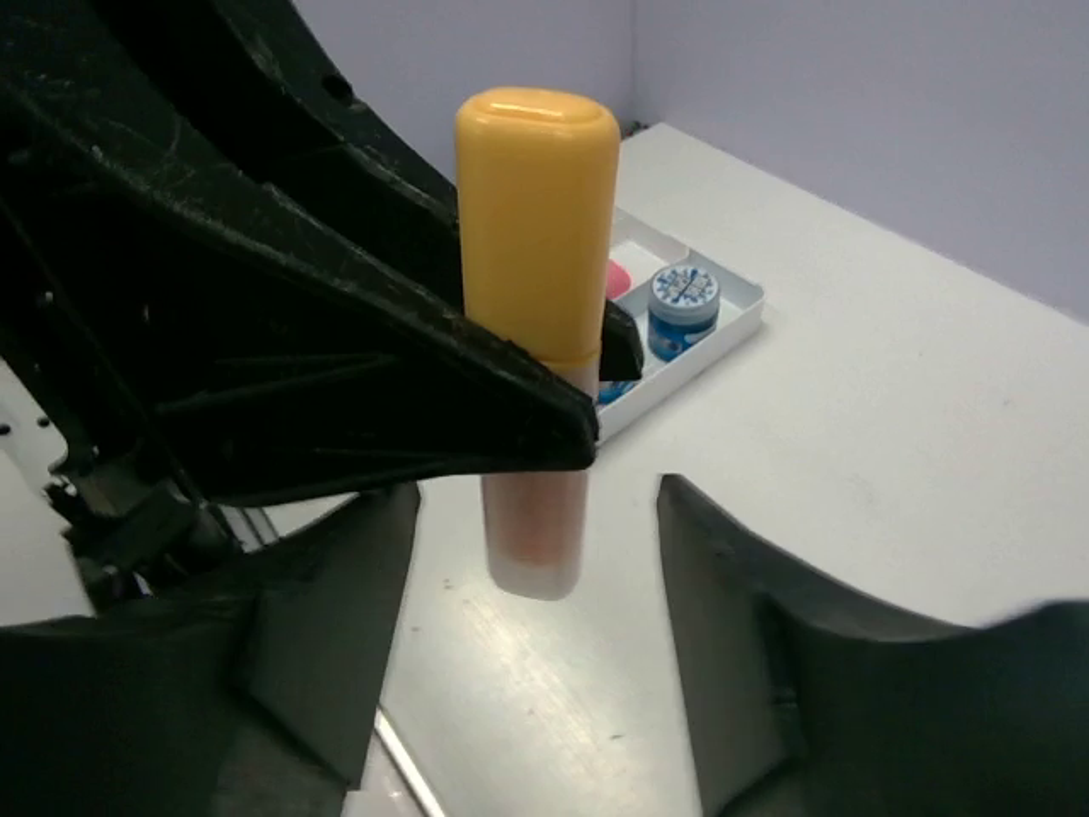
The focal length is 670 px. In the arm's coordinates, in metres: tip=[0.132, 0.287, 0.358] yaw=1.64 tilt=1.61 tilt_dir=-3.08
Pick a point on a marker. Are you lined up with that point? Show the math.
Marker: pixel (536, 222)
Where the gripper would land if it went straight down: (532, 489)
Gap right in the picture ≈ 0.011 m
Gap up in the picture ≈ 0.000 m
Picture right, in the arm's axes = (cos(yaw), sin(yaw)) = (cos(1.64), sin(1.64)) = (-0.069, 0.998)
Picture up, in the arm's axes = (-sin(yaw), cos(yaw)) = (-0.998, -0.069)
Move = gap right · picture right + gap up · picture up = 0.011 · (-0.069, 0.998) + 0.000 · (-0.998, -0.069) = (-0.001, 0.011) m
Goal = tip + move = (0.132, 0.287) + (-0.001, 0.011) = (0.131, 0.298) m
Distance to move = √((-0.001)² + 0.011²) = 0.011 m
Lined up (within 0.02 m)? 0.011 < 0.02, so yes
